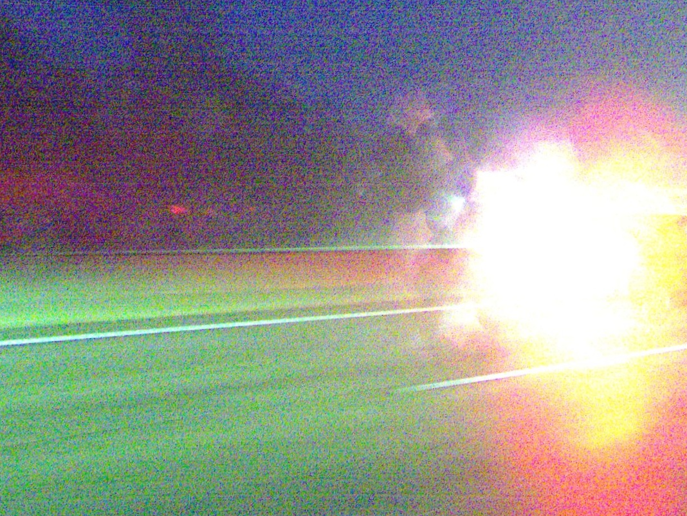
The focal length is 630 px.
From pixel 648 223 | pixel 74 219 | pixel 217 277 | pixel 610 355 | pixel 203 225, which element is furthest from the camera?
pixel 203 225

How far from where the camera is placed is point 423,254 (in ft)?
42.0

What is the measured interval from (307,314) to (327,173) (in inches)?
1421

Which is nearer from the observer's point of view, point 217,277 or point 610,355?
point 610,355

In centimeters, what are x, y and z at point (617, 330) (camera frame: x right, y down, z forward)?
(366, 93, 867)

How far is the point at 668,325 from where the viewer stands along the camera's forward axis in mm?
9236

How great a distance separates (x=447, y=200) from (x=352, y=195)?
8959mm

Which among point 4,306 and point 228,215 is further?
point 228,215

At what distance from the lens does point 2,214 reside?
34.9 meters

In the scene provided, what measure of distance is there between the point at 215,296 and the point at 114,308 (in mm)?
1628

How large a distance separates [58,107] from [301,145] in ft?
54.3

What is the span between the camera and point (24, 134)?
35.4 metres

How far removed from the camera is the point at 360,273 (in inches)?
470

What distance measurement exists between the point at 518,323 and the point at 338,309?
282 centimetres

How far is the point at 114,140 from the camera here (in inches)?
1529

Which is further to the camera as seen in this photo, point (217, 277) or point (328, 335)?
point (217, 277)

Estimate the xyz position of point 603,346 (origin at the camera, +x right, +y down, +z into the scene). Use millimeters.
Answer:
(3079, 1007, 7682)

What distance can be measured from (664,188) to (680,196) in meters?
1.94

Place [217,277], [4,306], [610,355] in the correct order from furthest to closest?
[217,277]
[4,306]
[610,355]

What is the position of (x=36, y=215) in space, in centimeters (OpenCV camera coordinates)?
(-1752, -231, 3557)

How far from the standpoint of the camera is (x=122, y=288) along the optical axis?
378 inches

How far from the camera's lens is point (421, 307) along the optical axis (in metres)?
10.8

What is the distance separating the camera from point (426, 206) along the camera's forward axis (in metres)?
51.3
